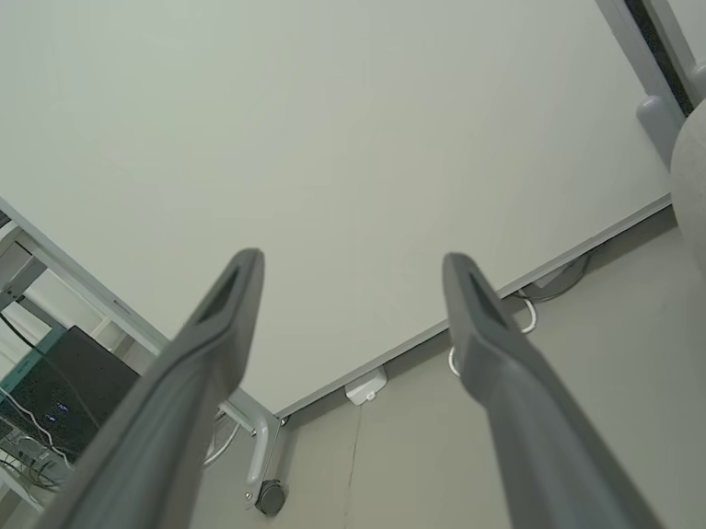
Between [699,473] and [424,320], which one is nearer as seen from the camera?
[699,473]

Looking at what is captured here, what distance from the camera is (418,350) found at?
1.00 metres

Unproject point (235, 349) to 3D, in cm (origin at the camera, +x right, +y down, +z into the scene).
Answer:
(-2.2, 1.6, 8.5)

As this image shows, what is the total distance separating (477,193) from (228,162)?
41.3 cm

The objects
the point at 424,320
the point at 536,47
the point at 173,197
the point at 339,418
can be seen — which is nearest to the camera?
the point at 536,47

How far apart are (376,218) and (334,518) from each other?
21.23 inches

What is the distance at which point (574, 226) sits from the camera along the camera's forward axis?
751mm

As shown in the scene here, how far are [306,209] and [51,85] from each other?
17.66 inches

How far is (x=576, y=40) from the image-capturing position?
0.60m

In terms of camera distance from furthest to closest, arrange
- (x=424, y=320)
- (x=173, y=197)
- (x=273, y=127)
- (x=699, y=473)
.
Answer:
(x=424, y=320) > (x=173, y=197) > (x=273, y=127) > (x=699, y=473)

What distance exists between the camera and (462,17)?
1.956ft

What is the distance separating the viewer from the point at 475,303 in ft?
0.30

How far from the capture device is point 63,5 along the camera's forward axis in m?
0.63

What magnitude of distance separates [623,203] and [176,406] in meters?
0.81

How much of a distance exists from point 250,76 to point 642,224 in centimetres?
73.0

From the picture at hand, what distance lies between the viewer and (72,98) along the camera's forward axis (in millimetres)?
703

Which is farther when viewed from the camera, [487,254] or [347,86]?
[487,254]

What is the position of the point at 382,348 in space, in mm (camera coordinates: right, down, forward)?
(58, 171, 929)

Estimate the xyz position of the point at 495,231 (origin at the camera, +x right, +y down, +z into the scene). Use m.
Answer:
(0.243, -0.057, 0.768)

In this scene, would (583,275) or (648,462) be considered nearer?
(648,462)

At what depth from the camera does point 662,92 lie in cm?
62.8

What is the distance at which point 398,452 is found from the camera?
0.83 metres

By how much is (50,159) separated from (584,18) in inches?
34.33
